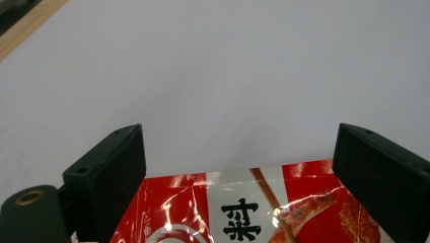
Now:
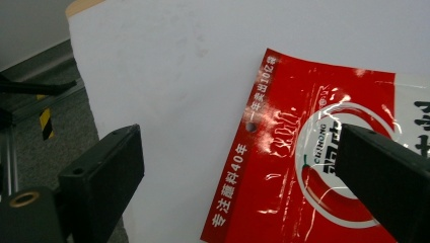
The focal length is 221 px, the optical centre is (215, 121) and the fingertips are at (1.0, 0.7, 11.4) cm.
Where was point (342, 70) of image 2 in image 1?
[160, 182]
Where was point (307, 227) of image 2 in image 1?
out of view
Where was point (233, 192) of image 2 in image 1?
out of view
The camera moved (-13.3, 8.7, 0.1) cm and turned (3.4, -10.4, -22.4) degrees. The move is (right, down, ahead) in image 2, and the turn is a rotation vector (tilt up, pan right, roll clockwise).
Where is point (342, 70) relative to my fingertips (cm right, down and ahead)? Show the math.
Match in image 1: (160, 182)
Lens distortion: small
Corrected for the turn = (160, 182) rotated by (-3.4, 10.4, 22.4) degrees = (179, 176)
Parallax in x = 179 − 342 = -163 px
Pixels from centre = 179 − 215 = -36 px
Depth = (focal length × move right − pixels from centre × move ahead) ÷ parallax = (221 × (-13.3) − (-36) × 0.1) ÷ (-163) = (-2939.3 − (-3.6)) ÷ (-163) = -2935.7 ÷ (-163) = 18.0 cm
Right of the camera = (x − centre x) × depth ÷ focal length = (342 − 215) × 18.0 ÷ 221 = 10.3 cm
Down from the camera = (y − centre y) × depth ÷ focal length = (70 − 121) × 18.0 ÷ 221 = -4.2 cm
Offset = (right, down, depth) − fingertips = (10.3, -4.2, 18.0) − (1.0, 0.7, 11.4) = (9.3, -4.9, 6.6) cm
Between the fingers? no
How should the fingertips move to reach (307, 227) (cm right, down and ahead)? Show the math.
Match in image 1: out of view, so can't triangulate
Estimated depth ≈ 12.8 cm
Right of the camera = (x − centre x) × depth ÷ focal length = (307 − 215) × 12.8 ÷ 221 = 5.3 cm
Down from the camera = (y − centre y) × depth ÷ focal length = (227 − 121) × 12.8 ÷ 221 = 6.1 cm
Offset = (right, down, depth) − fingertips = (5.3, 6.1, 12.8) − (1.0, 0.7, 11.4) = (4.3, 5.4, 1.4) cm
Between the fingers? no
